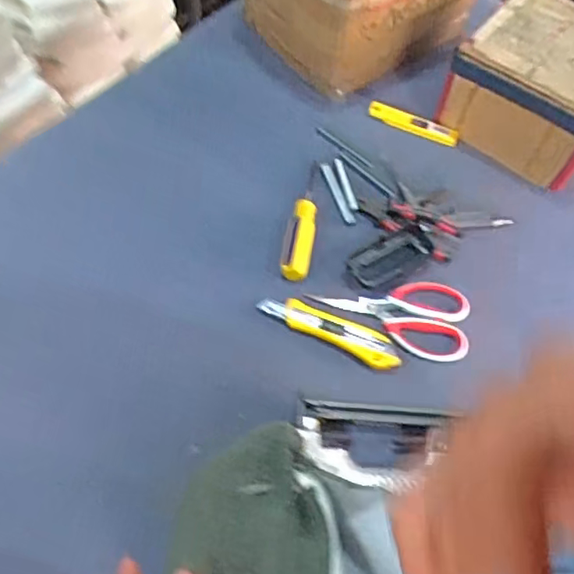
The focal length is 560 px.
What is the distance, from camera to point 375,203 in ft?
2.454

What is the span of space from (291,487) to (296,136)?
21.82 inches

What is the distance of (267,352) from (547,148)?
0.465 metres

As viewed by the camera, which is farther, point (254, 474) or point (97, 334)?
point (97, 334)

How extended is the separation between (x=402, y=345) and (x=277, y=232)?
216 mm

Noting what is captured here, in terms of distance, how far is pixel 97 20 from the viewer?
1.358m

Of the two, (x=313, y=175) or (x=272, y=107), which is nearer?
(x=313, y=175)

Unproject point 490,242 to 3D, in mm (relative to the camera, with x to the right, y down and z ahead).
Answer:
(268, -58, 735)

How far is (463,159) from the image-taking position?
31.50 inches

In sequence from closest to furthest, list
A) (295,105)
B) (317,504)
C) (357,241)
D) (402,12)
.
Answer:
(317,504), (357,241), (402,12), (295,105)

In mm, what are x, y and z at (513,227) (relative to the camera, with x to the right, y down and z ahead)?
(304, -80, 750)

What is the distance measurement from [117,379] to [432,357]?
0.359 metres

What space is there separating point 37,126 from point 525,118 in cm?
111.9

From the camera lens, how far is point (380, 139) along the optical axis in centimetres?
82.5

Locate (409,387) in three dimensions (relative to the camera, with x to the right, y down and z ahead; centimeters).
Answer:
(14.3, 11.8, 65.1)

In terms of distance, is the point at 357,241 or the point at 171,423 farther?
the point at 357,241

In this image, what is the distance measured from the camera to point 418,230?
2.363ft

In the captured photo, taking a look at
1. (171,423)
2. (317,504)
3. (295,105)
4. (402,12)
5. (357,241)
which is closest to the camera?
(317,504)

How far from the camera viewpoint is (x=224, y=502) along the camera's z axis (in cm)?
42.6

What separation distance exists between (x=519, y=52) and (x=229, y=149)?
42.0cm

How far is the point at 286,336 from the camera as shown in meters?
0.643

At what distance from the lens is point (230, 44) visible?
93.7 cm

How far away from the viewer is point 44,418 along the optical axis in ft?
1.984
